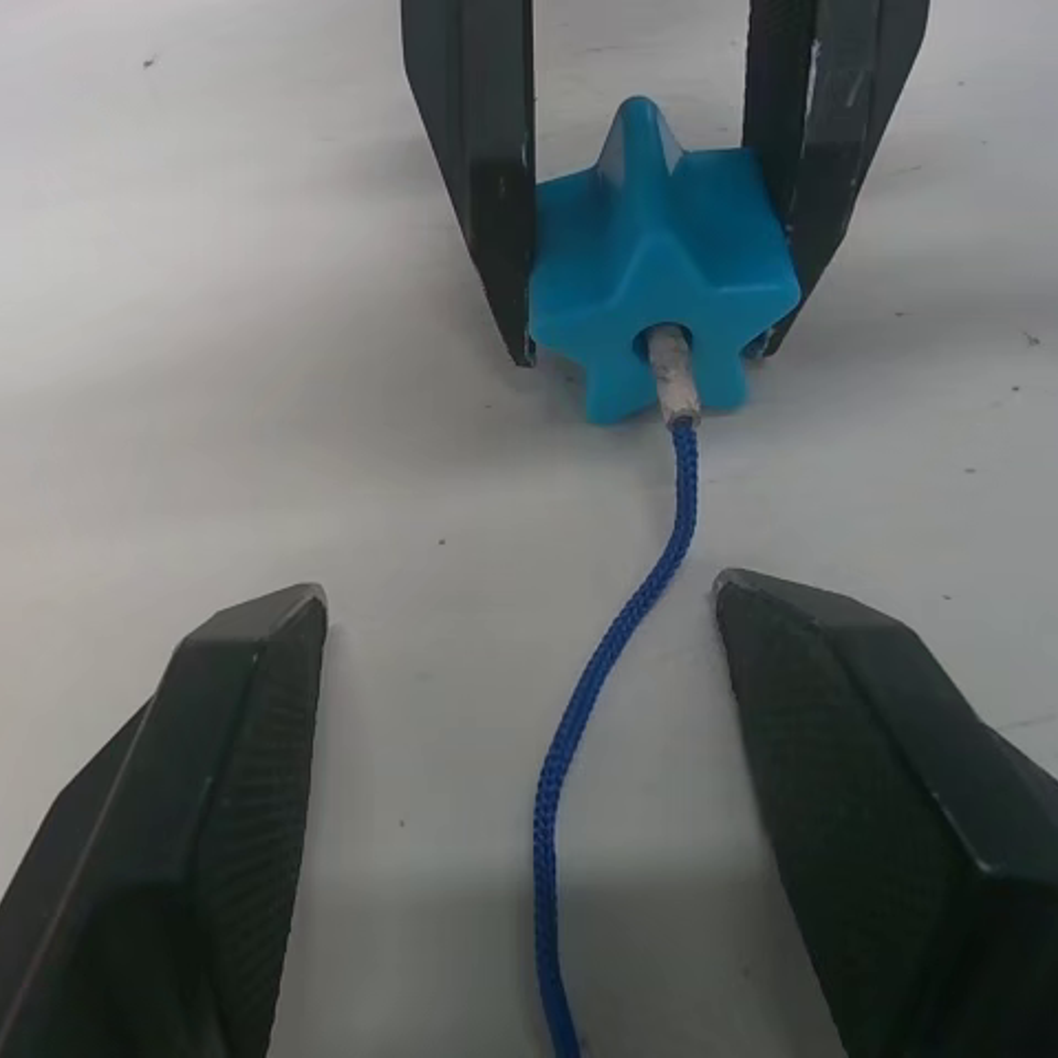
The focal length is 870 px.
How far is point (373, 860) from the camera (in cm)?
9.1
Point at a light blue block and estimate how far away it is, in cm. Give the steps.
Pixel: (662, 232)
Edge pixels: (533, 270), (783, 242)
Size in pixels = √((783 − 533)² + (270 − 242)²) = 252 px
Real size ≈ 2.9 cm
Distance = focal length × real size ÷ size in pixels = 870 × 2.9 ÷ 252 = 10.0 cm
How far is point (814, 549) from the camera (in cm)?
10.2
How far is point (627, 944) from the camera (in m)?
0.083
